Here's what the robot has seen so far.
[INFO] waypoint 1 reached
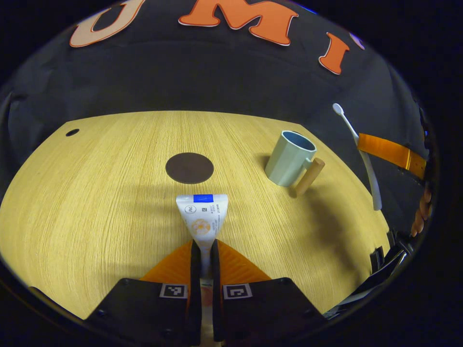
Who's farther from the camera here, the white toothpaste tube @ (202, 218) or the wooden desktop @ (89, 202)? The wooden desktop sits farther back.
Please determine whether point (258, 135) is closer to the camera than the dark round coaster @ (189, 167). no
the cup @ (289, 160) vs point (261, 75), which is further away Point (261, 75) lies farther out.
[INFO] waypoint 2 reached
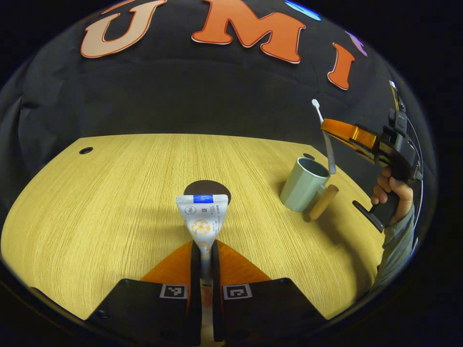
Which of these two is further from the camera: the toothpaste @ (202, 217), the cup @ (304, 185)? The cup, I'd say.
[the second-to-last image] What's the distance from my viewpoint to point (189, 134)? Roughly 0.396 metres.
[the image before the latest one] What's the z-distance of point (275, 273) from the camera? About 0.165 metres.
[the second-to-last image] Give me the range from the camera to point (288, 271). Depth: 0.170 metres.
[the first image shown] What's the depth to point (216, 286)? About 0.069 metres from the camera.
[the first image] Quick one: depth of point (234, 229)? The camera is 0.211 metres from point (234, 229).
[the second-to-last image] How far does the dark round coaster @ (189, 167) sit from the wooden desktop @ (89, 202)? Around 0.201 metres.
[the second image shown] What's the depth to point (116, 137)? Depth: 0.472 metres.
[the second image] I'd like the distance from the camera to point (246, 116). 0.595 metres.
